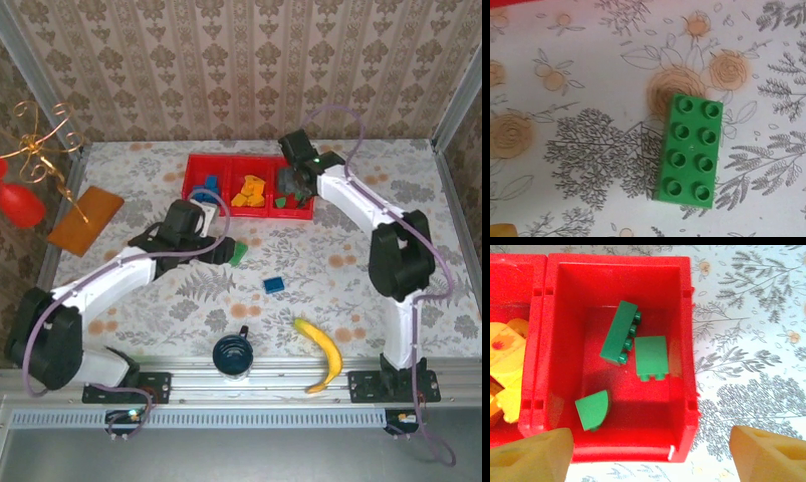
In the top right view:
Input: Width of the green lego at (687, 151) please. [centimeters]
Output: 3.3 centimeters
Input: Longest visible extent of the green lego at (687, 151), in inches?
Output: 2.5 inches
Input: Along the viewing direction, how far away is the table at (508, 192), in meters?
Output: 0.190 meters
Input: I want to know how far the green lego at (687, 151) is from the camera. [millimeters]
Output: 194 millimeters
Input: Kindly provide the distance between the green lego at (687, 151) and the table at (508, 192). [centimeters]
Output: 10.4 centimeters
